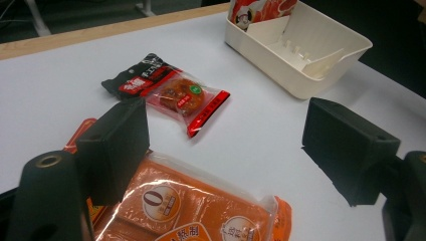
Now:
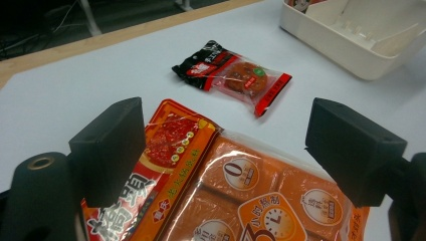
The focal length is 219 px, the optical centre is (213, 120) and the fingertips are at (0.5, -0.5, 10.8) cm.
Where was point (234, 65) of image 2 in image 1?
[171, 82]
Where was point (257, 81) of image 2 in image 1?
[192, 100]
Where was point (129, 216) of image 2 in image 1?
out of view
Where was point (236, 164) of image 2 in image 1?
[157, 192]
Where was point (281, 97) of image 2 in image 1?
[218, 116]
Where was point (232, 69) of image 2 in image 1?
[168, 86]
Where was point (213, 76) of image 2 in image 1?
[147, 93]
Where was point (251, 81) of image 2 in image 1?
[185, 100]
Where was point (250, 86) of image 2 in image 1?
[184, 105]
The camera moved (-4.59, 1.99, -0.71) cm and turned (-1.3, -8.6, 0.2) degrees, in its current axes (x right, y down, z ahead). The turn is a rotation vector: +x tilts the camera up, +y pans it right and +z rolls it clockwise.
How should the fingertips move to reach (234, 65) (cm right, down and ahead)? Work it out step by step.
In image 1: (171, 82)
Lens distortion: small
Corrected for the turn = (171, 82) rotated by (1.3, 8.6, -0.2) degrees = (204, 78)
Disparity in x = 204 - 234 = -30 px
Pixels from centre = 204 - 213 = -9 px
Depth = (focal length * move right - pixels from centre * move ahead) / disparity = (219 * (-4.59) - (-9) * (-0.71)) / (-30) = (-1005.21 - 6.39) / (-30) = -1011.6 / (-30) = 33.7 cm
Right of the camera ≈ 3.4 cm
Down from the camera ≈ -8.5 cm
Offset = (right, down, depth) - fingertips = (3.4, -8.5, 33.7) - (0.5, -0.5, 10.8) = (2.9, -8.0, 22.9) cm
Between the fingers? no
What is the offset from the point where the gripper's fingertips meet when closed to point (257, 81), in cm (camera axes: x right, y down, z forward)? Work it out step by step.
In image 1: (192, 100)
Lens distortion: small
Corrected for the turn = (192, 100) rotated by (1.3, 8.6, -0.2) degrees = (225, 95)
Disparity in x = 225 - 257 = -32 px
Pixels from centre = 225 - 213 = 12 px
Depth = (focal length * move right - pixels from centre * move ahead) / disparity = (219 * (-4.59) - 12 * (-0.71)) / (-32) = (-1005.21 - (-8.52)) / (-32) = -996.69 / (-32) = 31.1 cm
Right of the camera = (x - centre x) * depth / focal length = (257 - 213) * 31.1 / 219 = 6.2 cm
Down from the camera = (y - centre y) * depth / focal length = (81 - 120) * 31.1 / 219 = -5.5 cm
Offset = (right, down, depth) - fingertips = (6.2, -5.5, 31.1) - (0.5, -0.5, 10.8) = (5.7, -5.0, 20.3) cm
Between the fingers? no
